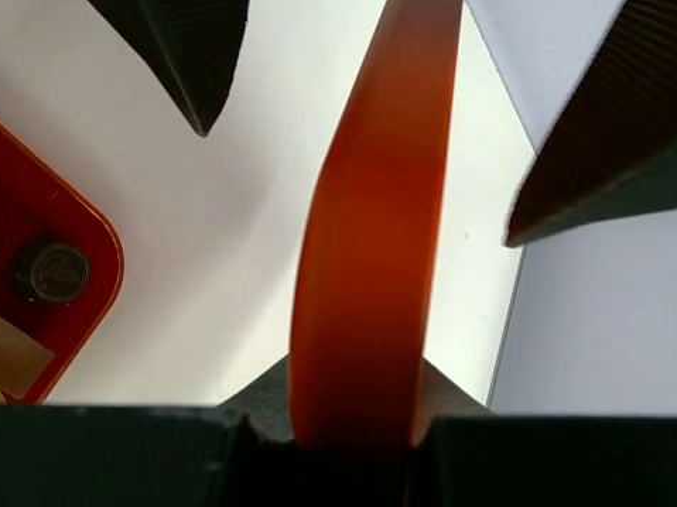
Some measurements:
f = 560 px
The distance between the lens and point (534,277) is 75.7 centimetres.
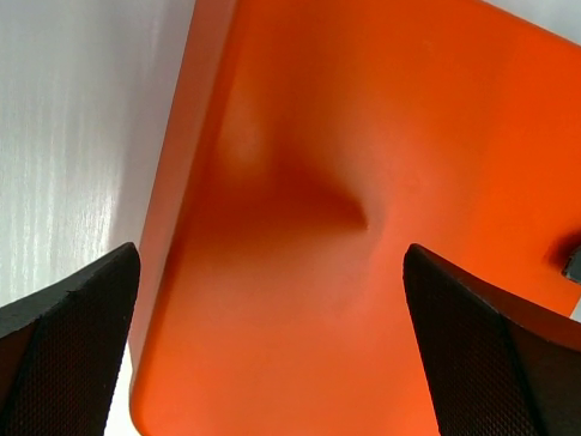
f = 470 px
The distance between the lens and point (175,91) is 18.5 centimetres.
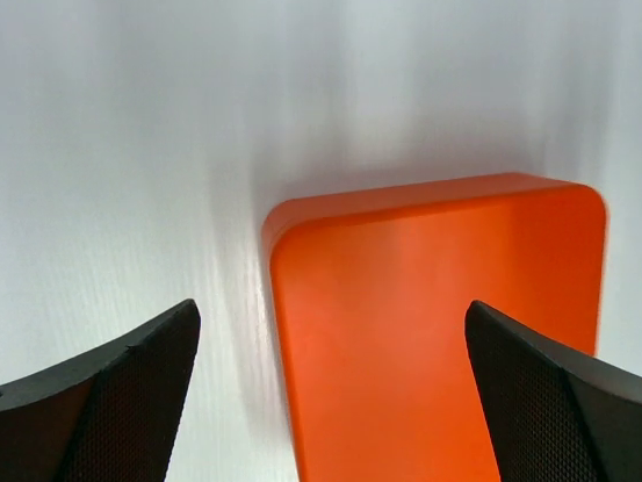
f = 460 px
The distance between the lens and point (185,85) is 24.3 centimetres.
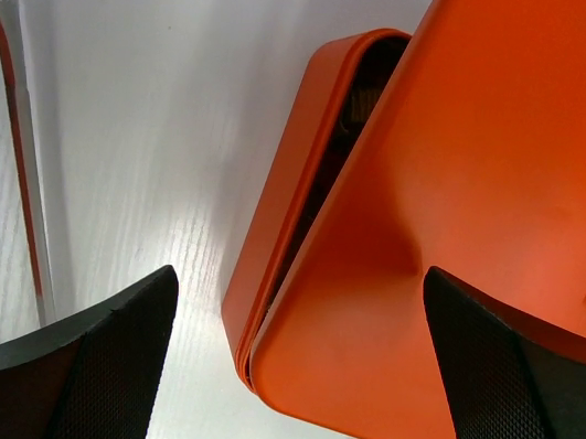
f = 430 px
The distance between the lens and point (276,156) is 23.6 centimetres.
